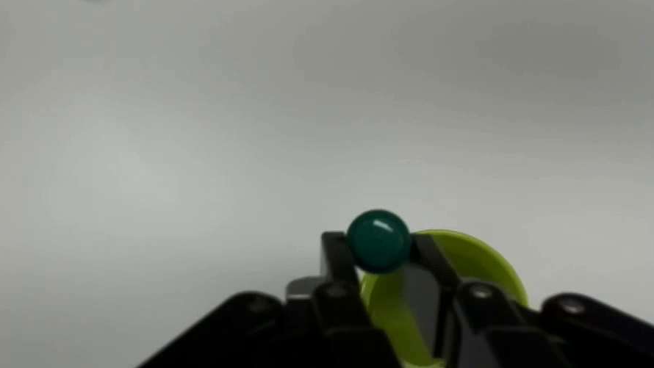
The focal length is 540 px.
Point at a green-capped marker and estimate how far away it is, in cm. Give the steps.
Pixel: (377, 233)
Opposite edges: (368, 211), (392, 270)
Size in pixels = √((392 - 368)² + (270 - 211)²) = 64 px
Actual size ≈ 2.0 cm
Distance from the camera = focal length · actual size / size in pixels = 540 · 2.0 / 64 = 16.9 cm
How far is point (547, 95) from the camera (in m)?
0.389
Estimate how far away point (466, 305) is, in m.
0.123
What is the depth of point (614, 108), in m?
0.378
